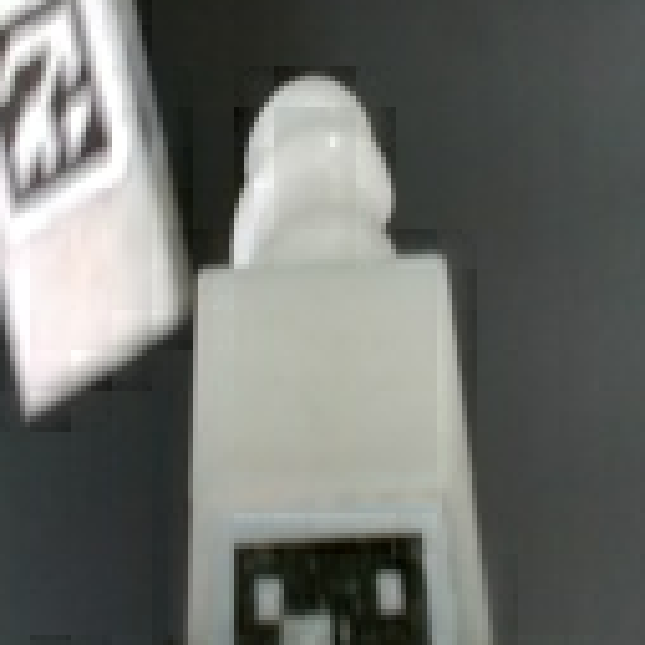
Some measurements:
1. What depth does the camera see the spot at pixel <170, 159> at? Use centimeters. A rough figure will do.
roughly 18cm
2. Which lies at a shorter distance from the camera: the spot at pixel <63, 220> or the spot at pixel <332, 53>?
the spot at pixel <63, 220>
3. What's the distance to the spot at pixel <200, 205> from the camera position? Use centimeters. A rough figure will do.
roughly 18cm
